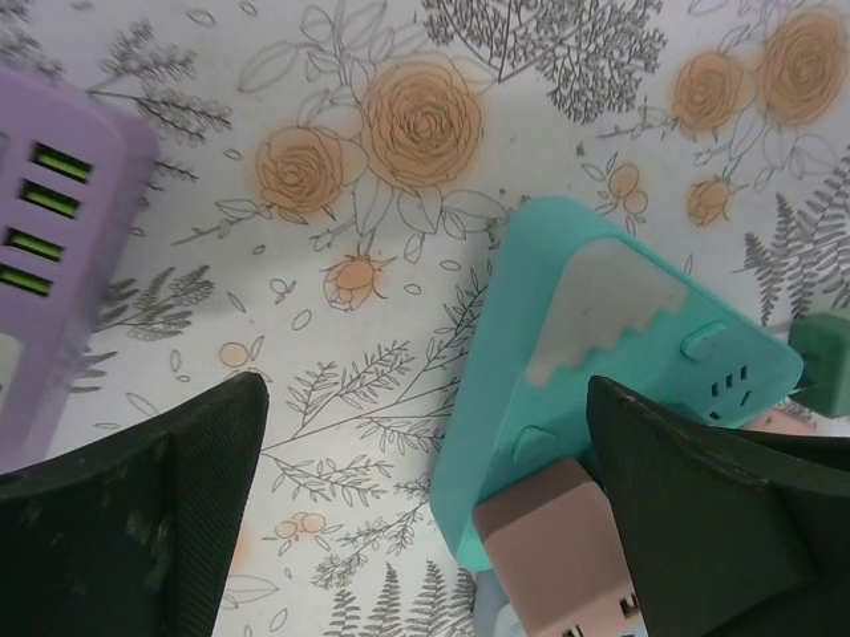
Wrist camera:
<question>Right or left: which way to slide the gripper toward the pink plug near column 558, row 544?</question>
<answer>Right.</answer>
<question>Right or left: which way to slide the gripper toward the purple power strip near column 53, row 266?</question>
<answer>Left.</answer>
<question>Right or left: which way to slide the gripper toward the socket near column 598, row 305?</question>
<answer>Right.</answer>
